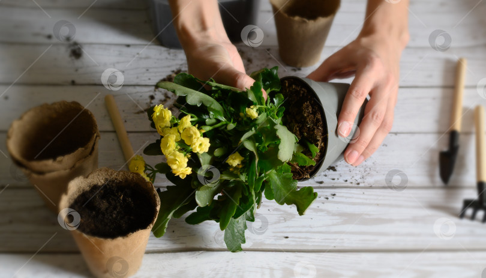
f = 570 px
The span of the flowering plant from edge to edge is 19.3cm.
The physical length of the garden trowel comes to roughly 19.3cm.
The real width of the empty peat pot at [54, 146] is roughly 11.6cm.
